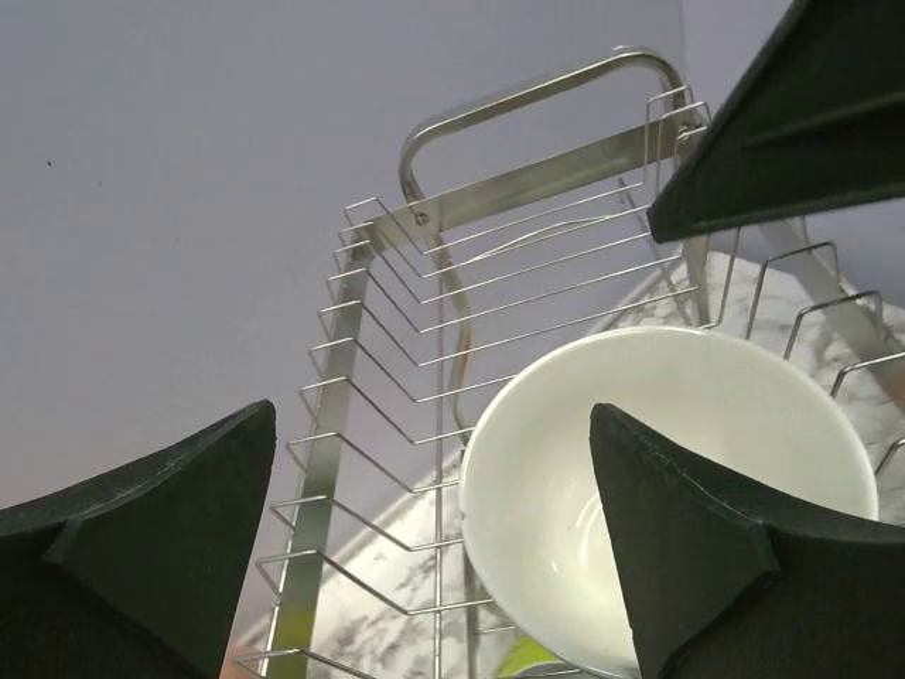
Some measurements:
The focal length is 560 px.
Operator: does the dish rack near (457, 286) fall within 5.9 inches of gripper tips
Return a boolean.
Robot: False
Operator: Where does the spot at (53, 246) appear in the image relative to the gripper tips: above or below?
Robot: Above
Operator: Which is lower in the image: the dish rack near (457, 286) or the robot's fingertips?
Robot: The robot's fingertips
